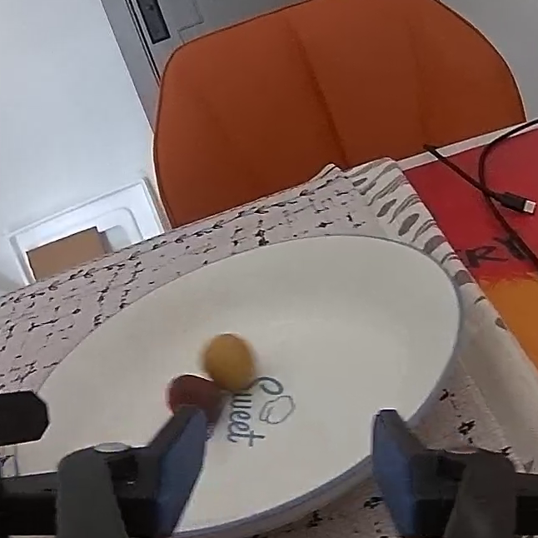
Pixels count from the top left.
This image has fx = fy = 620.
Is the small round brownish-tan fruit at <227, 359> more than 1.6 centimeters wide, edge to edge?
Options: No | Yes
Yes
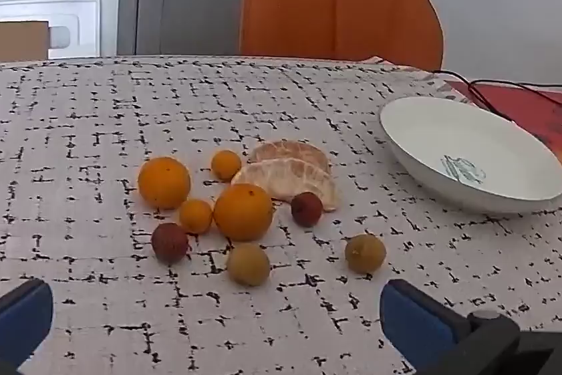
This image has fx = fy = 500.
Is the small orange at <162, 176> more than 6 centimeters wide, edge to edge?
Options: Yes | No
No
